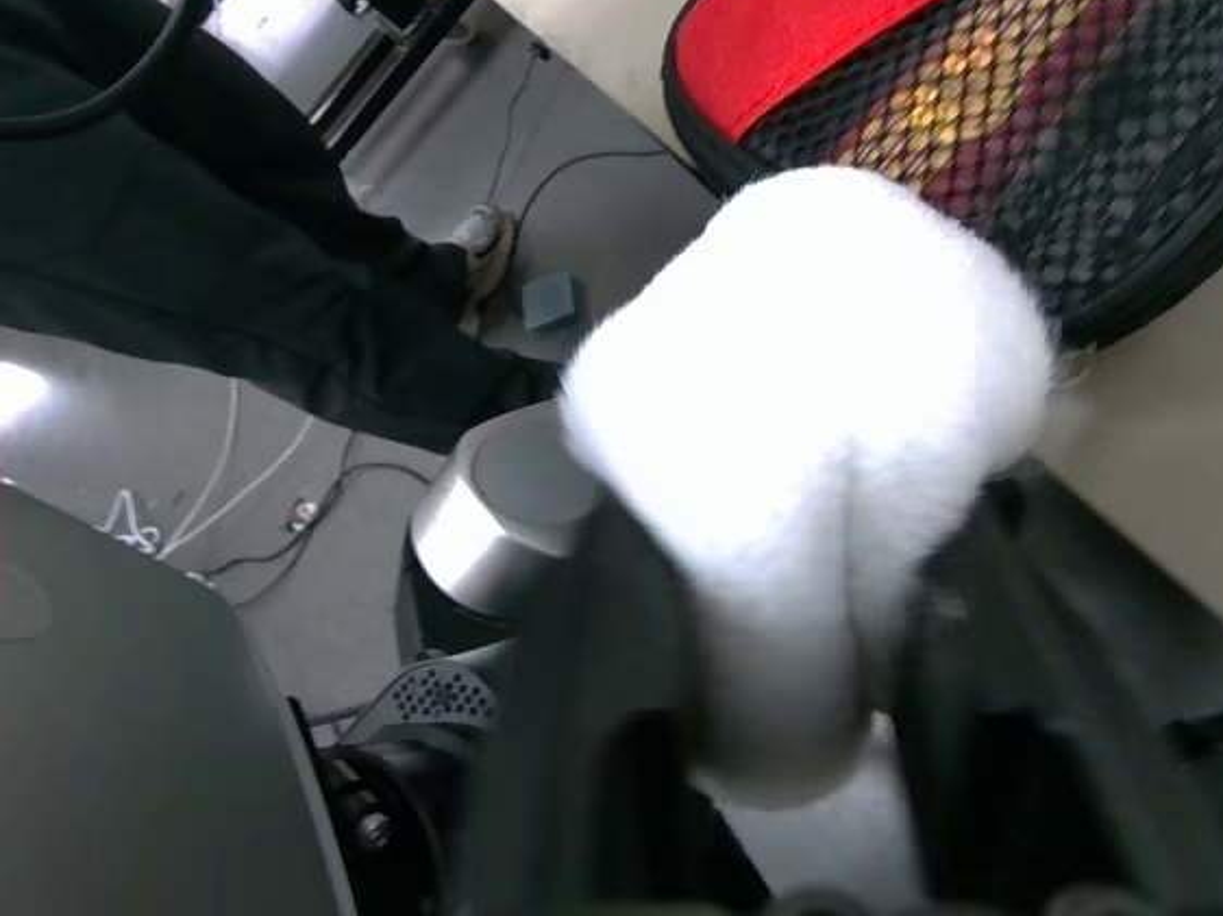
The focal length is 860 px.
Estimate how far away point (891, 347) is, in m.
0.064
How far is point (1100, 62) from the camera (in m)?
0.158
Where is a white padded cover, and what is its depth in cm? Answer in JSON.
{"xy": [804, 501], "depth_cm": 6.2}
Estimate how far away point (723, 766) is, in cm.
7.0
